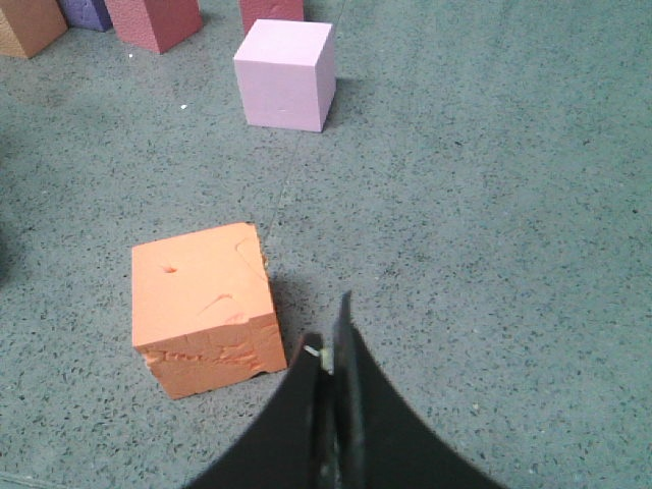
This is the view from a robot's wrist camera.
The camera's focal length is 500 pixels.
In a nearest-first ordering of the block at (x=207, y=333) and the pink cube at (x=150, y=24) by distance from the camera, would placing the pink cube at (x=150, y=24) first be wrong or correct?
wrong
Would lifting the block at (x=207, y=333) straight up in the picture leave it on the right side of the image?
no
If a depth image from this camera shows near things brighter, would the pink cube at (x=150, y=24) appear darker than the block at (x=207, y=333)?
yes
